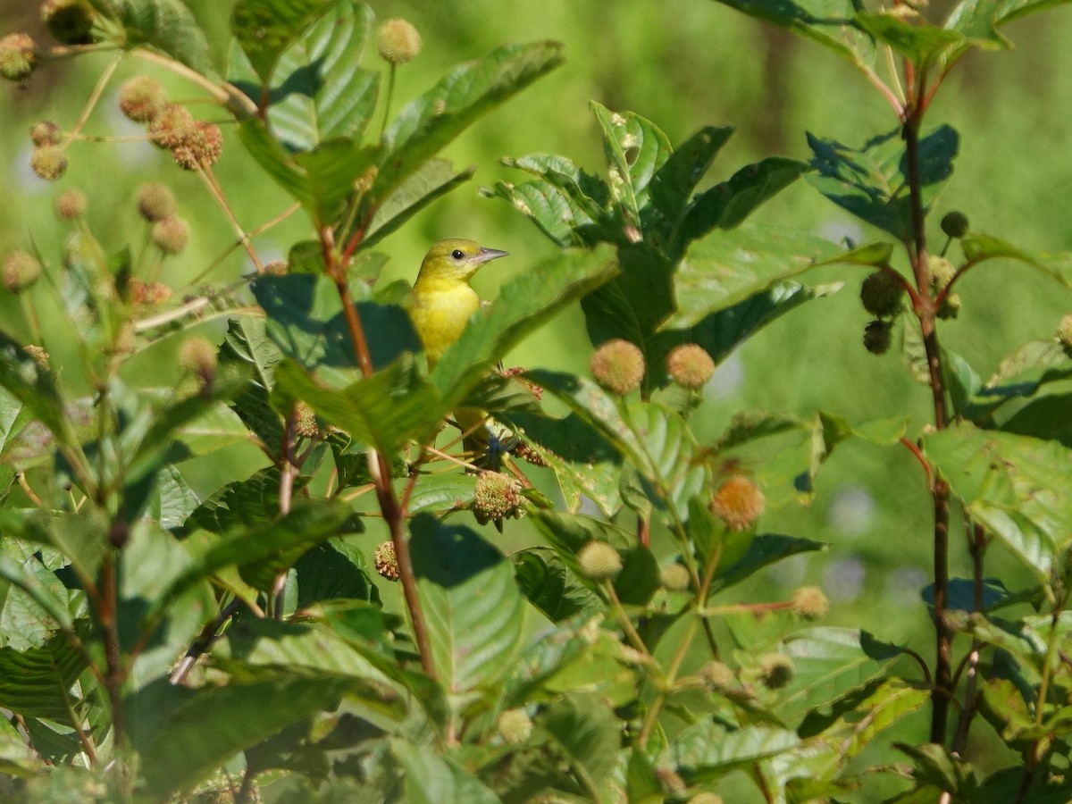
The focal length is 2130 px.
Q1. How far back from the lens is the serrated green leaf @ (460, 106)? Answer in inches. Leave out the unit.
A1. 36.0

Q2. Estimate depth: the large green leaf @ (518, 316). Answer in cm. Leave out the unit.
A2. 92.2

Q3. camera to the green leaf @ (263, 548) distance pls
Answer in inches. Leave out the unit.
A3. 34.9

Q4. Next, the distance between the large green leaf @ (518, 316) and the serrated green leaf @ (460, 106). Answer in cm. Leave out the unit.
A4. 9.4

